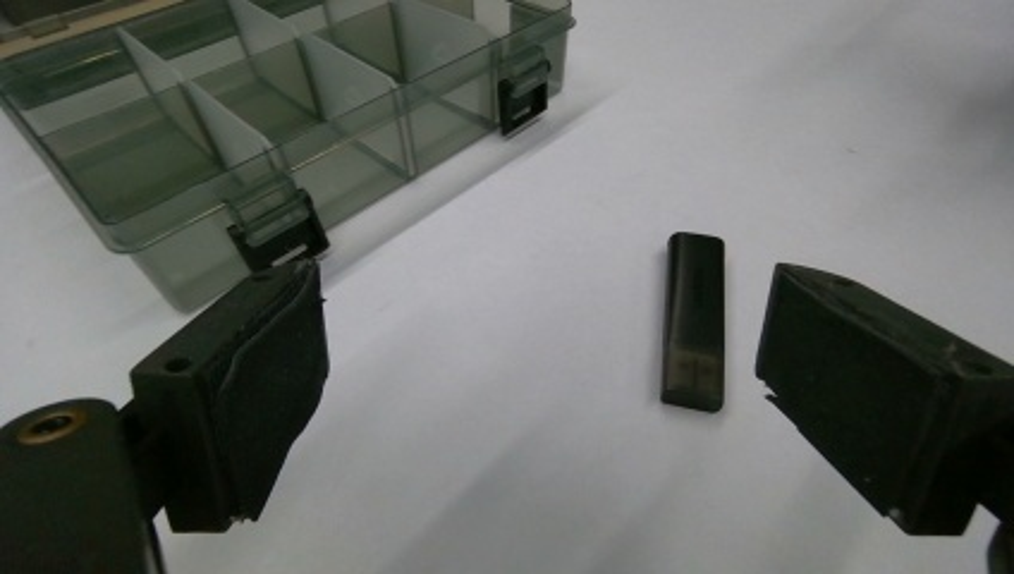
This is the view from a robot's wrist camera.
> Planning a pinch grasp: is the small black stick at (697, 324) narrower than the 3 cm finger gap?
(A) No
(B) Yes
B
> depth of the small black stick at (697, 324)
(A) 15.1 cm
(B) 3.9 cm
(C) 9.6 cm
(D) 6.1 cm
A
